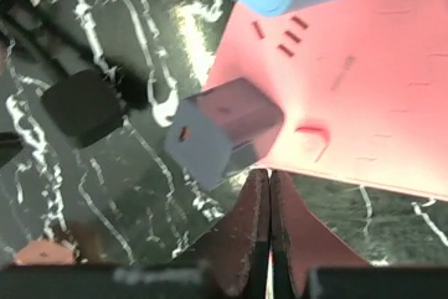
Prompt: Seen from the wrist camera, is moving the pink block at (385, 78) toward the plug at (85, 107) a move to the right or to the left?
Response: left

Prompt: Suppose the plug doesn't move. Would the pink block at (385, 78) have to travel farther from the camera or closer to the camera to reach it?
Response: farther

Prompt: Fingers open to 20mm. Is the plug narrow enough for them? (Y/N)
Response: N

